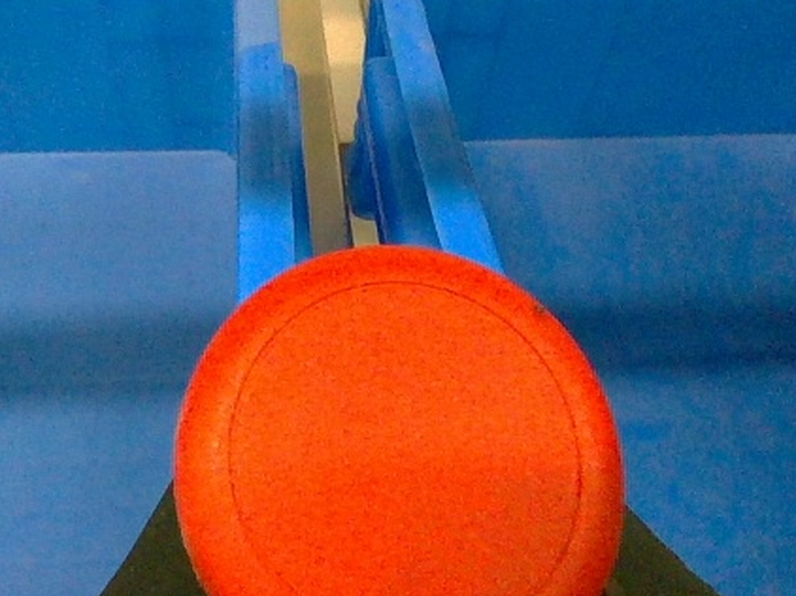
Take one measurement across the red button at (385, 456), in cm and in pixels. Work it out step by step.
Physical size ≈ 3.7 cm
Edge pixels: (176, 456), (621, 456)
Size in the image = 621 - 176 = 445 px
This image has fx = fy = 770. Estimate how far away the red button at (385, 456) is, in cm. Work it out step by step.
Distance from the camera = focal length * physical size / size in the image = 770 * 3.7 / 445 = 6.4 cm
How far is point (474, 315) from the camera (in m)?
0.066
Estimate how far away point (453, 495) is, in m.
0.061
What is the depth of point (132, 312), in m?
0.377
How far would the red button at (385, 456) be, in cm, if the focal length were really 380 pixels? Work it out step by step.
Distance from the camera = focal length * physical size / size in the image = 380 * 3.7 / 445 = 3.2 cm
